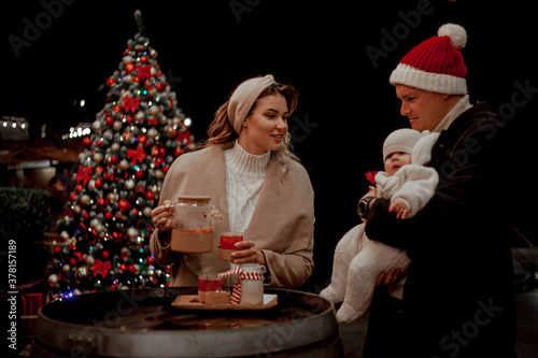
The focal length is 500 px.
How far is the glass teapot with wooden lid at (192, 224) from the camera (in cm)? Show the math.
Edge pixels: (195, 196), (195, 253)
Physical span ≈ 21.4 cm
Apparent span = 253 − 196 = 57 px
Depth = focal length × physical span / apparent span = 500 × 21.4 / 57 = 187.7 cm
